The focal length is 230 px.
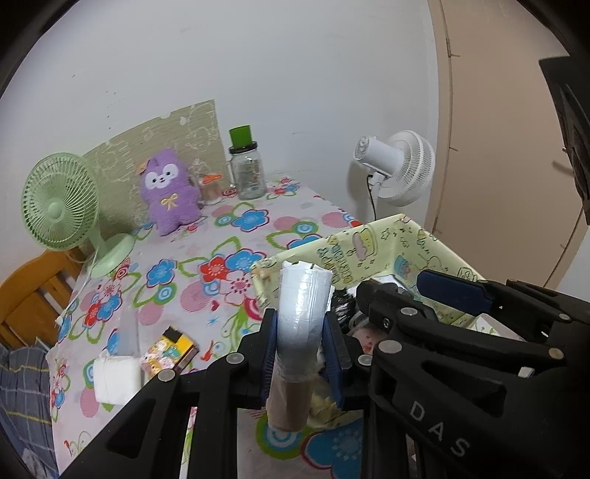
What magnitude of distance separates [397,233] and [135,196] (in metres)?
0.66

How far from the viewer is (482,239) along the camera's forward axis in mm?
905

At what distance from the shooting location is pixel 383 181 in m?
0.73

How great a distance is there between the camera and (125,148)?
43.1cm

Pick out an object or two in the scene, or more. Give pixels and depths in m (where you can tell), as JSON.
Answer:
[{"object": "fan", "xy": [61, 200]}, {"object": "roll", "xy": [300, 313], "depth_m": 0.105}]

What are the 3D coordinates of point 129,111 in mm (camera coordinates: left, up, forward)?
(446, 388, 379)

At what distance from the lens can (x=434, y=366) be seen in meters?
0.05

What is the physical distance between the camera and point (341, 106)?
0.66 m

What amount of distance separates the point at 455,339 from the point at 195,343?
0.29 m

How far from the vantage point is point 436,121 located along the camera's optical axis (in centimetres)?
84.3

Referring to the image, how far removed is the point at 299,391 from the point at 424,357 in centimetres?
6.3

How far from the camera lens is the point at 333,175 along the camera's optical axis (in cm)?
81.5

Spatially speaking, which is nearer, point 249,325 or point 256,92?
point 249,325

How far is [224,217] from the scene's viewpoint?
512 millimetres

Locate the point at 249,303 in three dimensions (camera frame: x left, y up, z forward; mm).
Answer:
(67, -64, 310)

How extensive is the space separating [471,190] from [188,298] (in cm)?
124.3

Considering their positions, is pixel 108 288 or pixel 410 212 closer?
pixel 108 288
